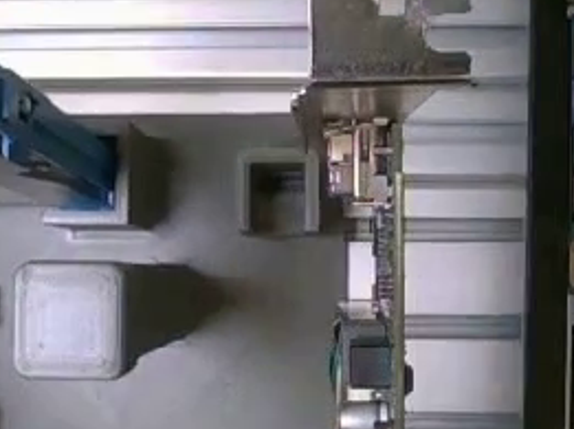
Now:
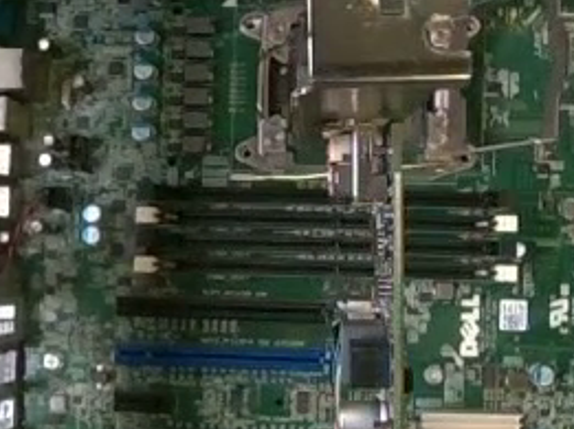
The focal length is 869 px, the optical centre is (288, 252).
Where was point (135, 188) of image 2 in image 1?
out of view
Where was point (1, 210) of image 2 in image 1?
out of view
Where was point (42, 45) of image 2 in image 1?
out of view
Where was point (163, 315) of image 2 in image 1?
out of view
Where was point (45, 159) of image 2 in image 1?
out of view
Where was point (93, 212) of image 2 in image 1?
out of view
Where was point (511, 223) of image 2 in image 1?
out of view
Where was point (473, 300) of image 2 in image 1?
out of view
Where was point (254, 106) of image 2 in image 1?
out of view
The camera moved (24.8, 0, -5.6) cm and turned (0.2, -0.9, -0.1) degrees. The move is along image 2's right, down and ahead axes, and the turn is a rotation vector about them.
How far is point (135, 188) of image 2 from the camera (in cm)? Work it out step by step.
In image 1: out of view, so can't triangulate
Depth ~ 37.7 cm
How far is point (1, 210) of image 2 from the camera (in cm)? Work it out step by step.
In image 1: out of view, so can't triangulate
Depth ~ 36.4 cm
